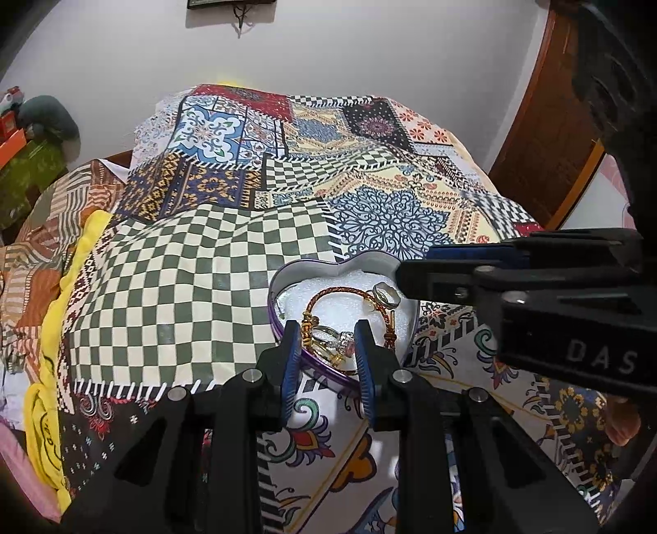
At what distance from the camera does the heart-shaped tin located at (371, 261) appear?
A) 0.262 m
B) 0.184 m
B)
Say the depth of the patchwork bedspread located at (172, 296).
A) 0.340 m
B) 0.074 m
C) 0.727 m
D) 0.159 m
D)
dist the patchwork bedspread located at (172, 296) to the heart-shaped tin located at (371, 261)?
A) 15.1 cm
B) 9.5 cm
A)
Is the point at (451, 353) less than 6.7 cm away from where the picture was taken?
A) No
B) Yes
A)
